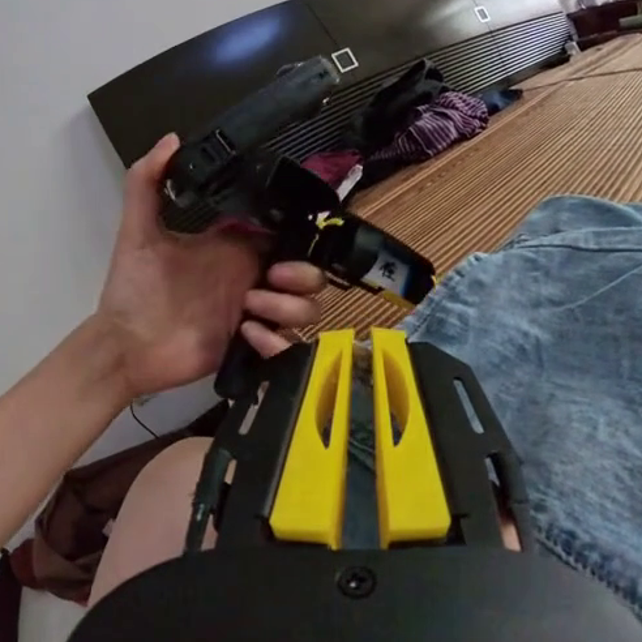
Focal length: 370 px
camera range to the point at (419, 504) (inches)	2.5
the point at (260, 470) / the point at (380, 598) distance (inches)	1.4
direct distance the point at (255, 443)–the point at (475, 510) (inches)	1.9
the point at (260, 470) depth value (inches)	2.9
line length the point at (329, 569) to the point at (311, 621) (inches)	0.3
